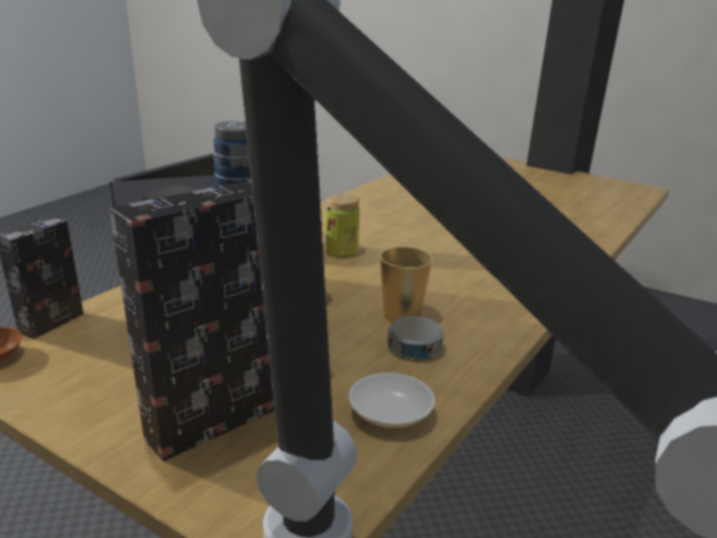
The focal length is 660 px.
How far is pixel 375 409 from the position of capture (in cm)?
86.3

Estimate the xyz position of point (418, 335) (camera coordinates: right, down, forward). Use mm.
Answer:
(89, 100, 982)

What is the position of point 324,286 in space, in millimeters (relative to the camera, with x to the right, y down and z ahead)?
(-28, 15, 542)

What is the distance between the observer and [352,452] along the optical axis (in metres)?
0.626

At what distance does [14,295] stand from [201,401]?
40.2 centimetres

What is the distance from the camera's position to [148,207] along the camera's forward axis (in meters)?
0.679

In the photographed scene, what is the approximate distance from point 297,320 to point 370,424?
35.3cm

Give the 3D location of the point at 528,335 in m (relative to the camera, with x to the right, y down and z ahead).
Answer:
(0.276, 0.108, 1.064)

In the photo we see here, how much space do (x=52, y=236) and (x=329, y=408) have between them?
61.8cm

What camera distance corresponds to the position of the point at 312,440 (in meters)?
0.578

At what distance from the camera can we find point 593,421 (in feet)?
7.041

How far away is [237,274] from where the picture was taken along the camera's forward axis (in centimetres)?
74.4

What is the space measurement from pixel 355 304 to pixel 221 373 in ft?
1.325

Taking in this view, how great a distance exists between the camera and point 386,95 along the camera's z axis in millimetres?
394

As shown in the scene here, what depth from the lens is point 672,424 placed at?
31.1 cm

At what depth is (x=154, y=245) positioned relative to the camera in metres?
0.664

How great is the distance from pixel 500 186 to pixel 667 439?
6.06 inches
